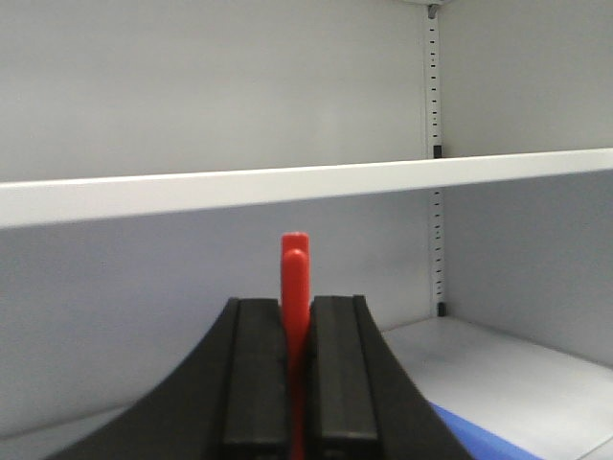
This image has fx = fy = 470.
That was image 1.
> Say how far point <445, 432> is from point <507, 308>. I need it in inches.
29.1 inches
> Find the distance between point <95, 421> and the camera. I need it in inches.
20.9 inches
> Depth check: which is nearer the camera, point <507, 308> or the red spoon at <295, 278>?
the red spoon at <295, 278>
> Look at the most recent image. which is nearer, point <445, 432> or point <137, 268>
point <445, 432>
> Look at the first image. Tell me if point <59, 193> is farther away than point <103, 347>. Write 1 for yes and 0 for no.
0
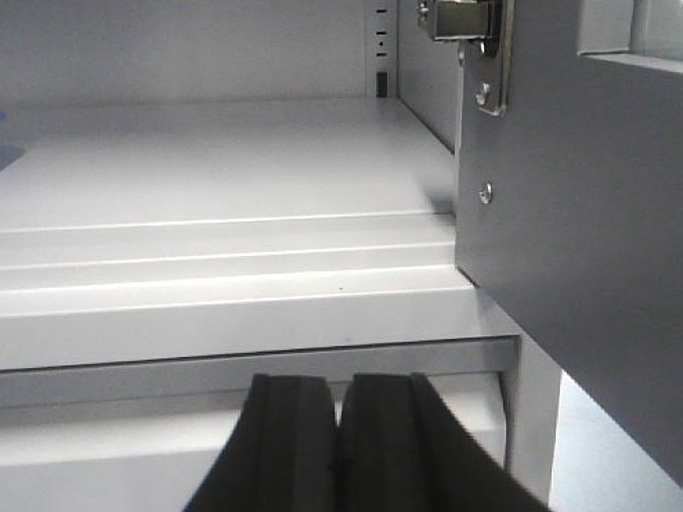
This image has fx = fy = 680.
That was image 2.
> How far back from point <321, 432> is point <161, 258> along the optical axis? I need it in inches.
7.9 inches
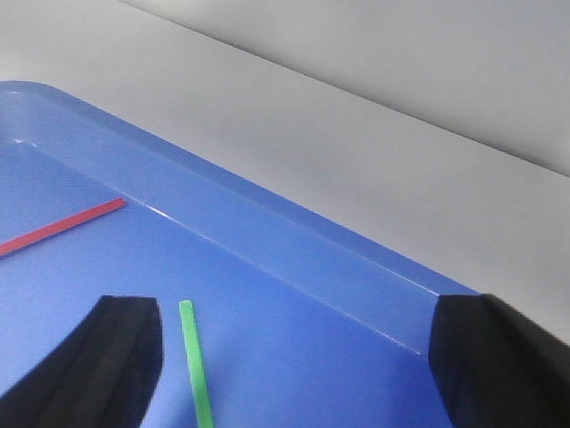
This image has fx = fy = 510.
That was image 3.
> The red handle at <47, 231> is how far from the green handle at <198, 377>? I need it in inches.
4.4 inches
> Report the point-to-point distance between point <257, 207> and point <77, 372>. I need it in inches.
6.7 inches
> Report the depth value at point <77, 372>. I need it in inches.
3.3 inches
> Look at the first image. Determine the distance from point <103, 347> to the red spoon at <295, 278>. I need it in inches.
20.8 inches
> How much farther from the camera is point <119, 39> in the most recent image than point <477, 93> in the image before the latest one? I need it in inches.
7.7 inches
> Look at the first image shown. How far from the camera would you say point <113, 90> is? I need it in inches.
21.7 inches
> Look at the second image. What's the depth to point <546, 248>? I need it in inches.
8.4 inches
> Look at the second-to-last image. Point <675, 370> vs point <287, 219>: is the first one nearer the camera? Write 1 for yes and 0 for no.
1
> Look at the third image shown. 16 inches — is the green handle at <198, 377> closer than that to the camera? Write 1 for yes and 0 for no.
1
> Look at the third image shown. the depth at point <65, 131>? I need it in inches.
11.5 inches
